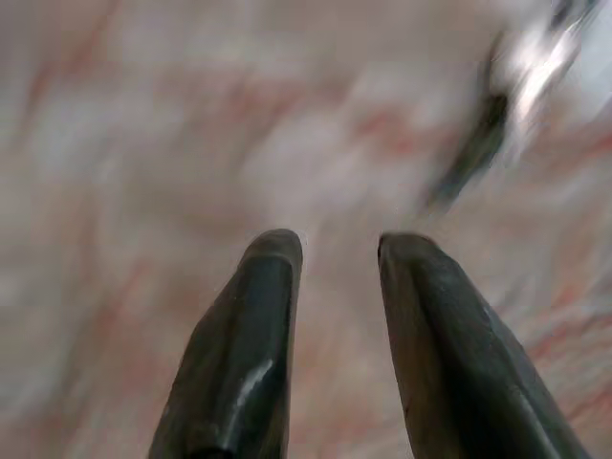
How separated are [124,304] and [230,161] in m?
0.090

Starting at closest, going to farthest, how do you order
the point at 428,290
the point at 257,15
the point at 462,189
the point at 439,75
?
1. the point at 428,290
2. the point at 257,15
3. the point at 439,75
4. the point at 462,189

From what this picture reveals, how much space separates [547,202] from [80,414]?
293mm

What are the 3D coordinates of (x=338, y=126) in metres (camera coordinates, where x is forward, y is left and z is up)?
(0.159, -0.015, 0.041)

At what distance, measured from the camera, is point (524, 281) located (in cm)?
25.5

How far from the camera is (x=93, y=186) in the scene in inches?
5.92

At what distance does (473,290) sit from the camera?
0.066m

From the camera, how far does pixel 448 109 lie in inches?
6.48

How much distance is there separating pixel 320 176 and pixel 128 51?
8.6cm

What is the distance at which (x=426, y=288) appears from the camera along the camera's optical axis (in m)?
0.068

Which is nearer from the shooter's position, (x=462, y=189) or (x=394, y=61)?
(x=394, y=61)

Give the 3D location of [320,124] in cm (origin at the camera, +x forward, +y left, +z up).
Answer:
(15.7, -0.7, 4.1)

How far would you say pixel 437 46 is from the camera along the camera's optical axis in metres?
0.148

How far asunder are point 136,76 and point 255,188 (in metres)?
0.062

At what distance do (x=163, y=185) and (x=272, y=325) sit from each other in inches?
4.48

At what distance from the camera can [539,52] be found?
0.516ft

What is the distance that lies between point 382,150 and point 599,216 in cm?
16.2

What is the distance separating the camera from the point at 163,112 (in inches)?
5.54

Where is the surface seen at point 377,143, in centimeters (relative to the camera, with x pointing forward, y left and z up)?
(16.8, -3.2, 3.5)

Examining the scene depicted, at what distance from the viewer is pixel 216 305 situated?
0.065 metres

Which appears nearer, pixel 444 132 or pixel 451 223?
pixel 444 132

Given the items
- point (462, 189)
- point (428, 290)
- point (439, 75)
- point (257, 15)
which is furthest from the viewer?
point (462, 189)
